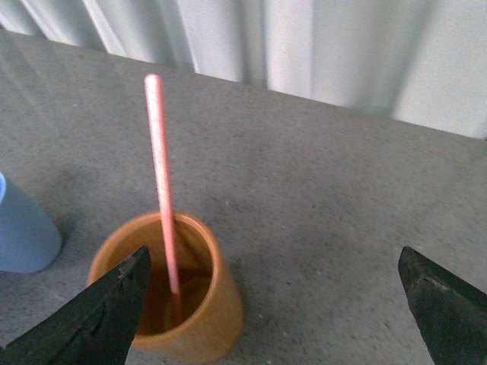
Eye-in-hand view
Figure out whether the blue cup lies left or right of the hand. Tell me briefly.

My answer: left.

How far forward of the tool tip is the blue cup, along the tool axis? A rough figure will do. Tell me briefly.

About 0.15 metres.

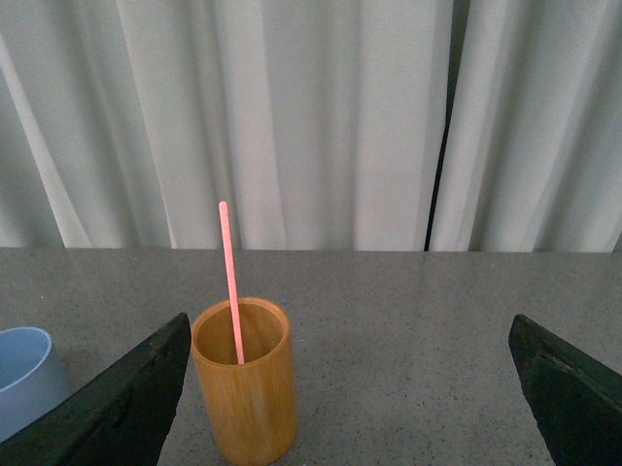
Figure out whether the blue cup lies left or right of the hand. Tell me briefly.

My answer: left.

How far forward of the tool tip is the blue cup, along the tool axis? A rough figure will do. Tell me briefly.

About 0.13 metres.

